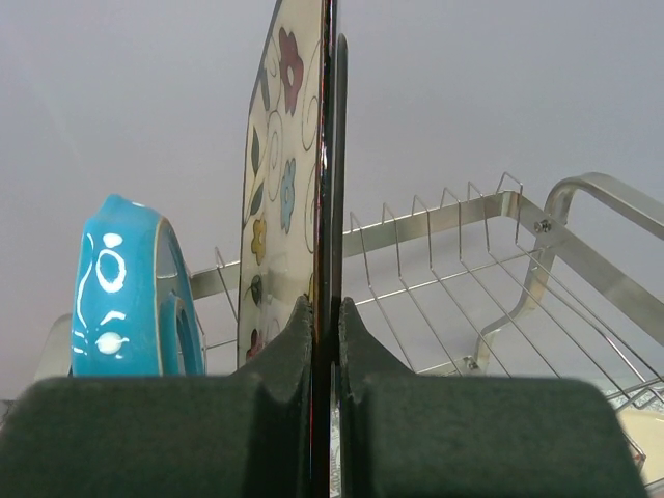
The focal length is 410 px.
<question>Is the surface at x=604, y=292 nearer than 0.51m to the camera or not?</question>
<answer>Yes.</answer>
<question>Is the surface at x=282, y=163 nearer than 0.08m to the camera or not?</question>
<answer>No.</answer>
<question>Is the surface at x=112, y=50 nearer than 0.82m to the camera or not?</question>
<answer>Yes.</answer>
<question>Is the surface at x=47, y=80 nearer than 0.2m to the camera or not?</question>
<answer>No.</answer>
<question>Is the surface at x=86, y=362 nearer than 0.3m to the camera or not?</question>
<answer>Yes.</answer>
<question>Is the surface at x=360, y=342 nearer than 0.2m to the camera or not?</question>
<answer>Yes.</answer>
